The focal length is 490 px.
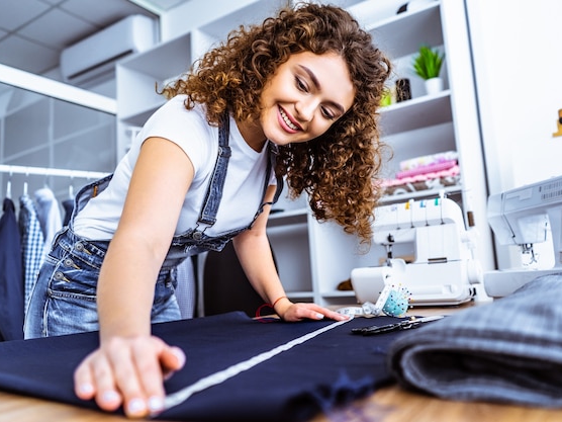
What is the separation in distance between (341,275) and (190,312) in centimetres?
84

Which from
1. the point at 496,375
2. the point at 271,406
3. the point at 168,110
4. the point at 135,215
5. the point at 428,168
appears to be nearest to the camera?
the point at 271,406

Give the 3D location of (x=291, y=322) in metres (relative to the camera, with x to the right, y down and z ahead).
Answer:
(0.03, 0.26, 1.15)

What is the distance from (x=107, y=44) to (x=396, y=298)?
10.7ft

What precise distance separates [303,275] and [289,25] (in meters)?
2.19

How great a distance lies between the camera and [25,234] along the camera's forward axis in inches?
88.8

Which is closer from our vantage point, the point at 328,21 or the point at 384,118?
the point at 328,21

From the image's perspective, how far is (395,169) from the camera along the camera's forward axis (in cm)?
272

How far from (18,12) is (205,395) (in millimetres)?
3792

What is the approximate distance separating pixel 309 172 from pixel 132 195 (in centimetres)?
72

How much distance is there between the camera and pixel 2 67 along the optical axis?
97.2 inches

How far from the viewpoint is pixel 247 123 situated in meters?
1.13

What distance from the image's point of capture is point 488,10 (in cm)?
247

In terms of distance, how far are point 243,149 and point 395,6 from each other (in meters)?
2.01

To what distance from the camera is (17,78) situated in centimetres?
252

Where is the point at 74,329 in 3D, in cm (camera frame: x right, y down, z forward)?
(-49, 28, 116)

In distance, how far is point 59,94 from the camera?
8.99ft

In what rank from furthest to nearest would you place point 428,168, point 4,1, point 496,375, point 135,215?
point 4,1 → point 428,168 → point 135,215 → point 496,375

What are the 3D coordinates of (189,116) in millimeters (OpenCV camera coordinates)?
(-185, -190, 987)

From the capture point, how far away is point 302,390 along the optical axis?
1.40ft

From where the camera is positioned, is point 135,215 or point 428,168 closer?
point 135,215

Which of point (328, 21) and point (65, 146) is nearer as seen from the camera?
point (328, 21)

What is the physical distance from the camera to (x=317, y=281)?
2.49 m
